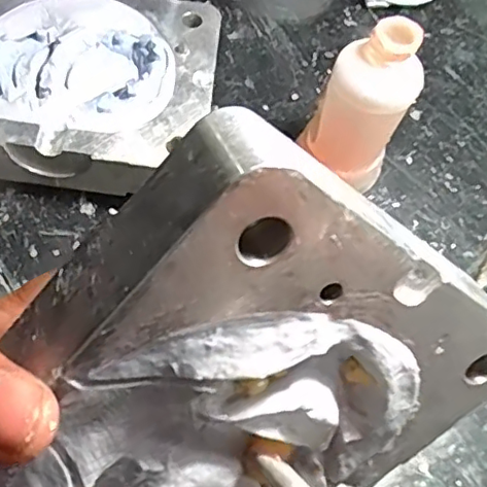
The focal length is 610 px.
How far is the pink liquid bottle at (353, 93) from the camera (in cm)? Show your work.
Edge pixels: (407, 17), (330, 169)
True size ~ 7.7 cm
Size in pixels = sqrt((407 - 330)**2 + (169 - 17)**2) = 170 px
Distance from the camera = focal length * true size / size in pixels = 610 * 7.7 / 170 = 27.6 cm
